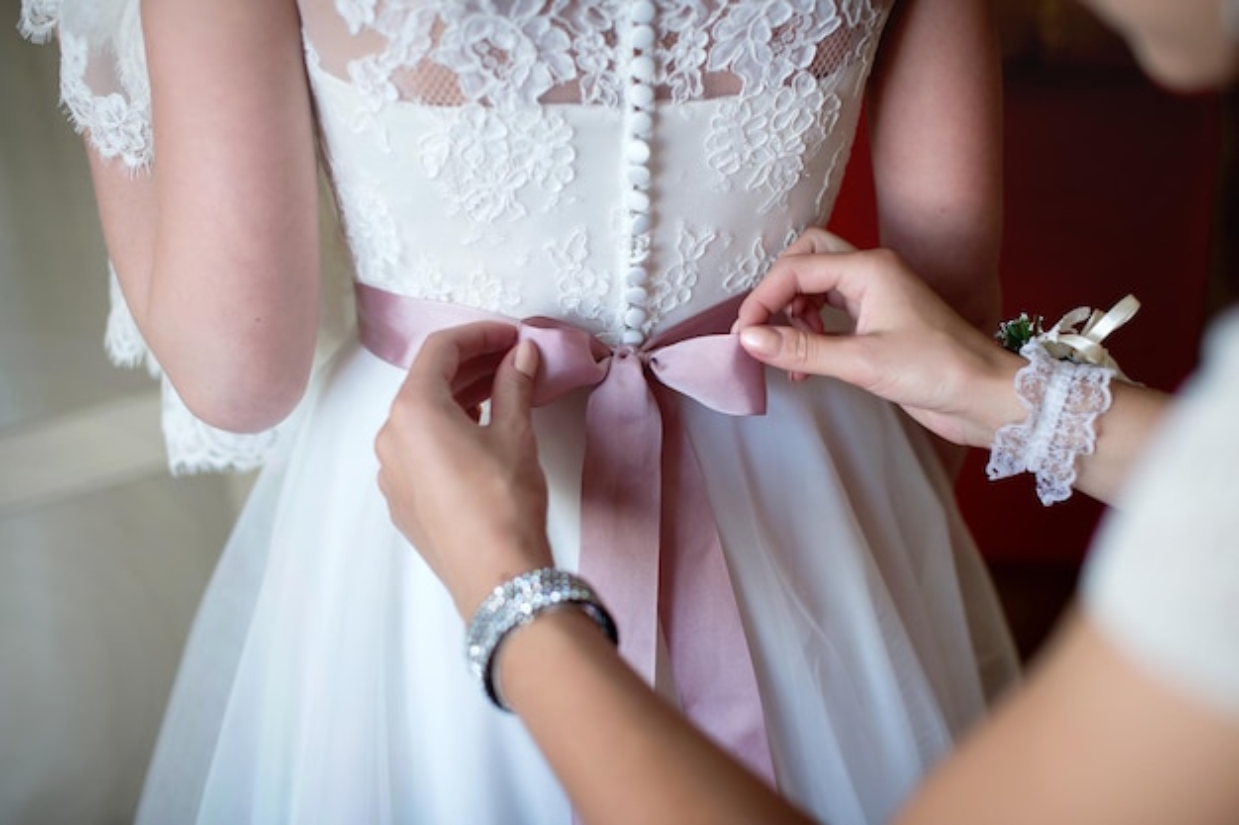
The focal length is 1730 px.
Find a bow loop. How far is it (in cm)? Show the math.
Position in the image: (713, 372)
Edge pixels: (652, 351), (764, 392)
Size in pixels = √((764 - 652)² + (392 - 351)²) = 119 px
Actual size ≈ 6.5 cm
Distance = focal length × actual size / size in pixels = 1730 × 6.5 / 119 = 94.5 cm
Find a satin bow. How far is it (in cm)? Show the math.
Position in the image: (638, 491)
Edge pixels: (543, 321), (772, 780)
Size in pixels = √((772 - 543)² + (780 - 321)²) = 513 px
Actual size ≈ 28.0 cm
Distance = focal length × actual size / size in pixels = 1730 × 28.0 / 513 = 94.4 cm
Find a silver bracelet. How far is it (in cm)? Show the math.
Position in the image: (521, 614)
Edge pixels: (466, 653), (584, 582)
Size in pixels = √((584 - 466)² + (653 - 582)²) = 138 px
Actual size ≈ 6.2 cm
Distance = focal length × actual size / size in pixels = 1730 × 6.2 / 138 = 77.7 cm
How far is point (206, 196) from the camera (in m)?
0.87
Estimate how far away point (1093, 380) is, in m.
0.93
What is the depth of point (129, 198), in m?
0.95
